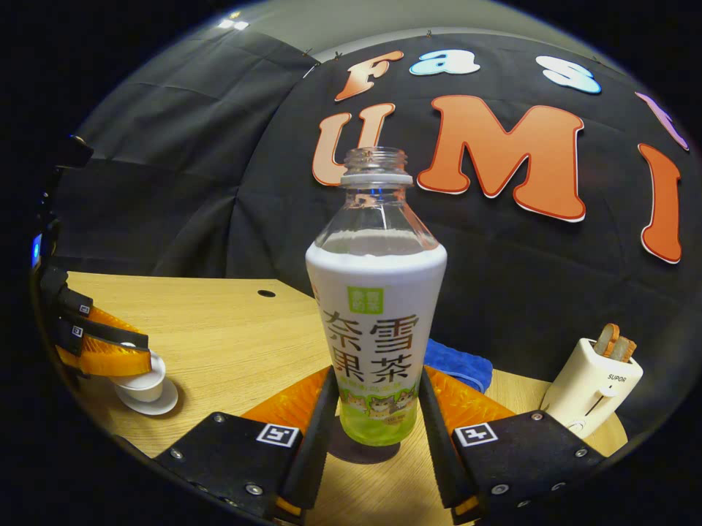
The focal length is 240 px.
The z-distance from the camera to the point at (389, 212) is 8.5 cm.
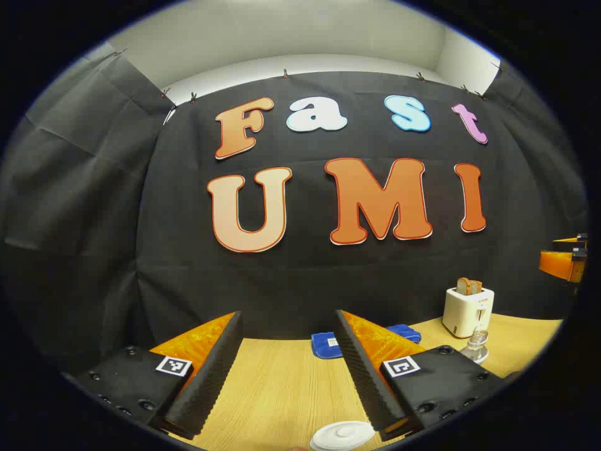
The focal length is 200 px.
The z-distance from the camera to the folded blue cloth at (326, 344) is 53.4 cm.
